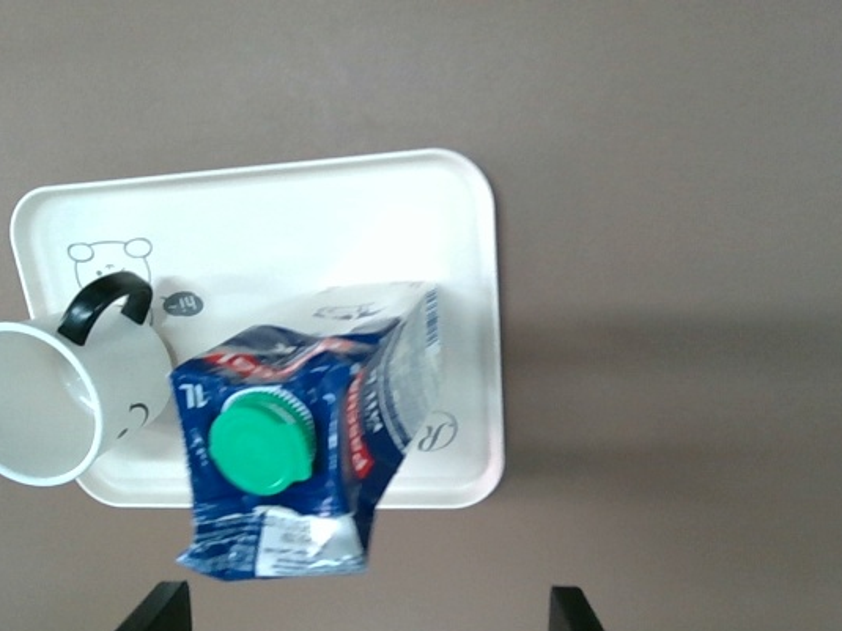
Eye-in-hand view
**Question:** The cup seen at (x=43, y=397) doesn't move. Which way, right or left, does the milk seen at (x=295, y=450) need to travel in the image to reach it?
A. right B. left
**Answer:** B

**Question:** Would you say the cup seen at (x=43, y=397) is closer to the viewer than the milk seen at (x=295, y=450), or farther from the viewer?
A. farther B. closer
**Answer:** A

